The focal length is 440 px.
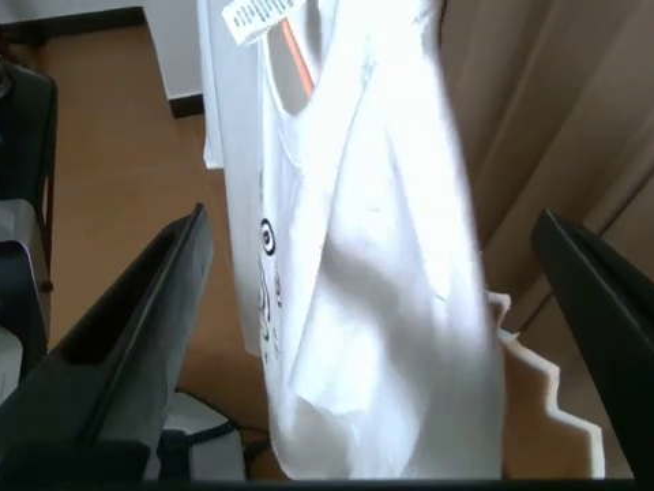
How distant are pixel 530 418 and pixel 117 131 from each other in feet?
5.611

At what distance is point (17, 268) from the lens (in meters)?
0.386

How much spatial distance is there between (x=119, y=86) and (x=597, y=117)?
178.5cm

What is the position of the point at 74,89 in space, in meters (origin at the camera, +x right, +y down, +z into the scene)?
(-1.050, -0.650, 1.830)

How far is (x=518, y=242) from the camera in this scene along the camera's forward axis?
1.170 meters

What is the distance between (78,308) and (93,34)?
4.774 feet

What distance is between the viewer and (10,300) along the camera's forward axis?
380 millimetres

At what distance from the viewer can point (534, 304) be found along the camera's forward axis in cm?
118.9

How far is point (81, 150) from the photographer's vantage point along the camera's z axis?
1.634 metres

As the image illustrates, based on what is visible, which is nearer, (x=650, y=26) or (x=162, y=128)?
(x=650, y=26)

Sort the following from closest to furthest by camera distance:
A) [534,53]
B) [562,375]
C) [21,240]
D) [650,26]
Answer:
[21,240] → [650,26] → [534,53] → [562,375]

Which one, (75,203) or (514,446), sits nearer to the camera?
(514,446)

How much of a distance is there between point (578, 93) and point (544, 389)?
2.524 ft

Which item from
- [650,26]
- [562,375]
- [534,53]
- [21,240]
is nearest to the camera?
[21,240]

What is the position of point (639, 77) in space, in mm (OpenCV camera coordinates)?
(530, -285, 712)

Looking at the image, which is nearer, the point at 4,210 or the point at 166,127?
the point at 4,210

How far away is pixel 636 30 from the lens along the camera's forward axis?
687 millimetres

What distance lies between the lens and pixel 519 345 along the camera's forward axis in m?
1.234

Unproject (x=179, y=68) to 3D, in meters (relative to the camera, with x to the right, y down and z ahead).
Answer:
(-0.553, -0.663, 1.647)

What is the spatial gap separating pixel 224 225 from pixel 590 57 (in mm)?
1103

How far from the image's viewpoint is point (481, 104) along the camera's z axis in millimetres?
1096

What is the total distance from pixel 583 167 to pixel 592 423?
2.204 ft

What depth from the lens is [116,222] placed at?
145.8cm
